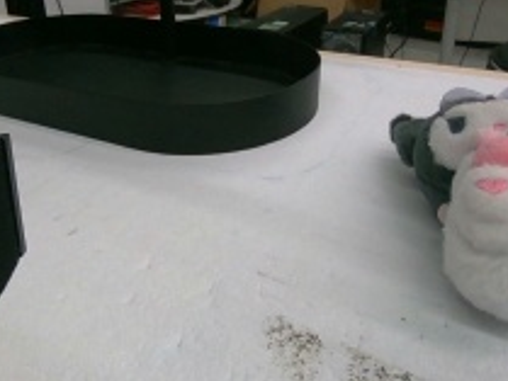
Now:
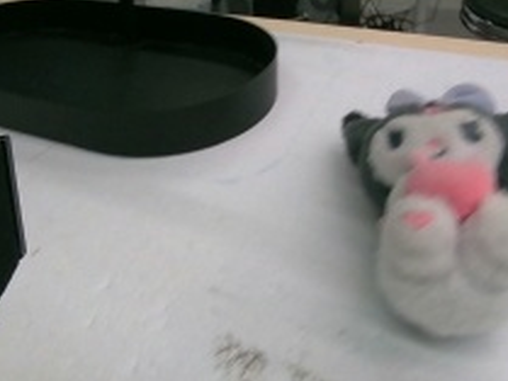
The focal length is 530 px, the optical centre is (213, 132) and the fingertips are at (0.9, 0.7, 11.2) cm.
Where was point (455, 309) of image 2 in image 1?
out of view
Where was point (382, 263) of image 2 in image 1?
[450, 242]
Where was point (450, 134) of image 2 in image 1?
out of view
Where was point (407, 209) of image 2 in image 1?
[480, 178]
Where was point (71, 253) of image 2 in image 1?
[110, 235]
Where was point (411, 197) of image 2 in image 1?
[483, 168]
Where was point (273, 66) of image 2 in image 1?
[316, 74]
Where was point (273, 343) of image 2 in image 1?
[328, 326]
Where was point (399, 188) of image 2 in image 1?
[466, 165]
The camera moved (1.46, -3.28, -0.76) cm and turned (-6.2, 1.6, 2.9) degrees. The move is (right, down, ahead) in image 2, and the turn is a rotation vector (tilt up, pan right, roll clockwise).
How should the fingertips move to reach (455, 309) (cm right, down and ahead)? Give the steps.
In image 1: out of view, so can't triangulate
Estimated depth ≈ 16.7 cm
Right of the camera = (x − centre x) × depth / focal length = (455 − 213) × 16.7 / 530 = 7.6 cm
Down from the camera = (y − centre y) × depth / focal length = (309 − 132) × 16.7 / 530 = 5.6 cm
Offset = (right, down, depth) − fingertips = (7.6, 5.6, 16.7) − (0.9, 0.7, 11.2) = (6.7, 4.9, 5.5) cm
Would the fingertips close on that exact spot? no
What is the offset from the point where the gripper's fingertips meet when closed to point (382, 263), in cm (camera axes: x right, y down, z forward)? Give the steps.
In image 1: (450, 242)
Lens distortion: small
Corrected for the turn = (450, 242) rotated by (6.2, -1.6, -2.9) degrees = (433, 171)
Shift in y = 171 − 263 = -92 px
Pixels from centre = 171 − 132 = 39 px
Depth = (focal length × move down − pixels from centre × move ahead) / shift = (530 × (-3.28) − 39 × (-0.76)) / (-92) = (-1738.4 − (-29.64)) / (-92) = -1708.76 / (-92) = 18.6 cm
Right of the camera = (x − centre x) × depth / focal length = (382 − 213) × 18.6 / 530 = 5.9 cm
Down from the camera = (y − centre y) × depth / focal length = (263 − 132) × 18.6 / 530 = 4.6 cm
Offset = (right, down, depth) − fingertips = (5.9, 4.6, 18.6) − (0.9, 0.7, 11.2) = (5.0, 3.9, 7.4) cm
Would the fingertips close on that exact spot? no
